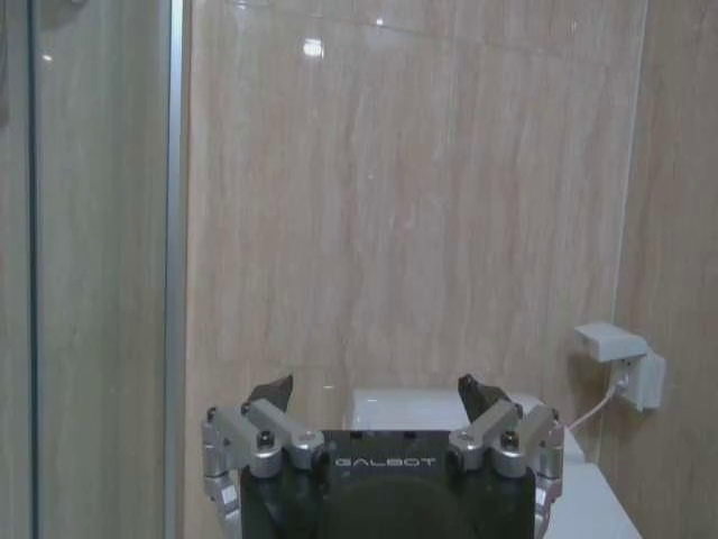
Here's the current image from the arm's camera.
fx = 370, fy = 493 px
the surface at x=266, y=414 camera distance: 16.1cm
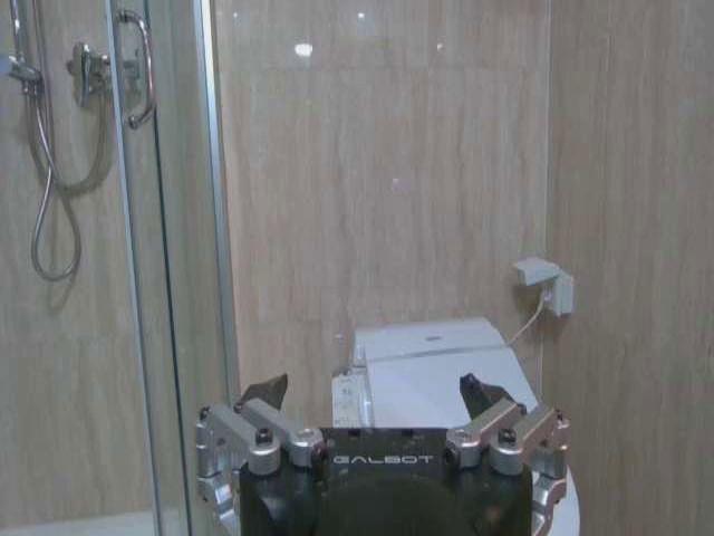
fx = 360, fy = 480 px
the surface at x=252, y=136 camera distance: 116.5cm
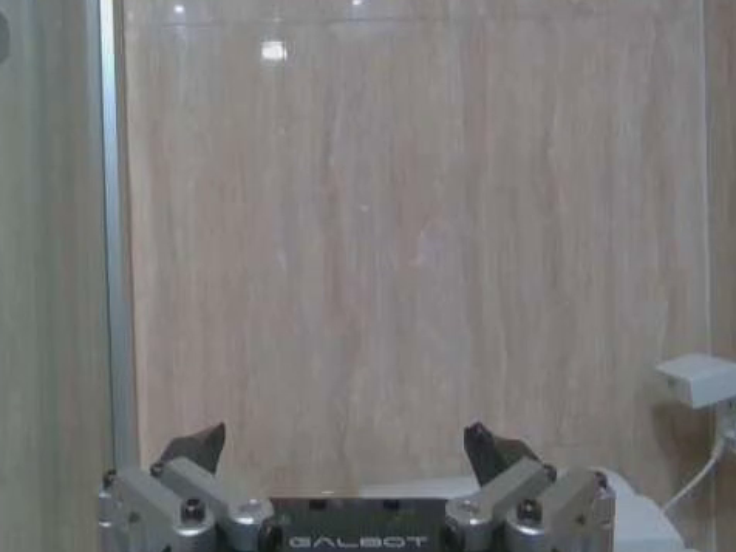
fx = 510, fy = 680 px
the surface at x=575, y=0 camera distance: 98.8cm
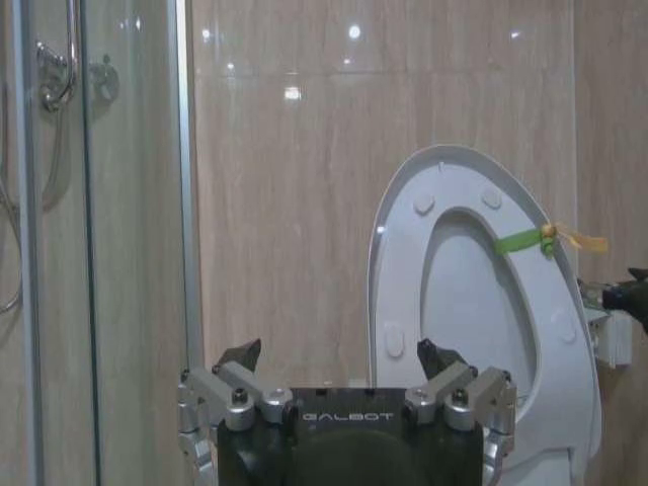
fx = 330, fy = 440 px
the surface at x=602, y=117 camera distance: 86.1cm
